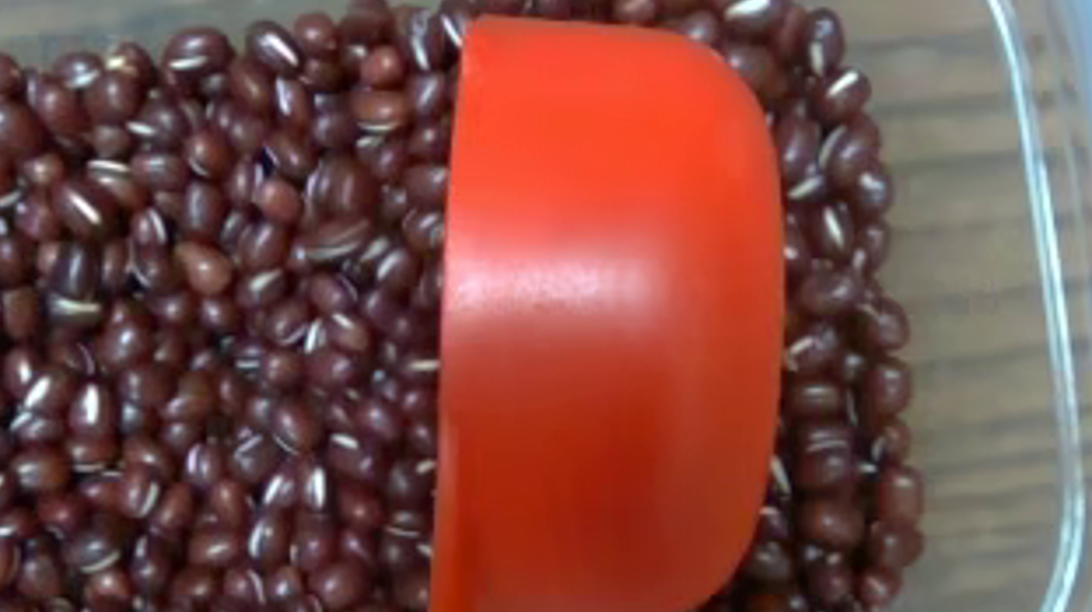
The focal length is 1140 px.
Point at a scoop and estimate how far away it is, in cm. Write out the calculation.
Position in the image: (614, 183)
Opposite edges: (436, 489), (758, 506)
Span in the image = √((758 - 436)² + (506 - 489)²) = 322 px
Actual span ≈ 2.8 cm
Depth = focal length · actual span / span in the image = 1140 · 2.8 / 322 = 9.9 cm
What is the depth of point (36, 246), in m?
0.142
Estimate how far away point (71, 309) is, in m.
0.142
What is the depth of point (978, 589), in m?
0.172
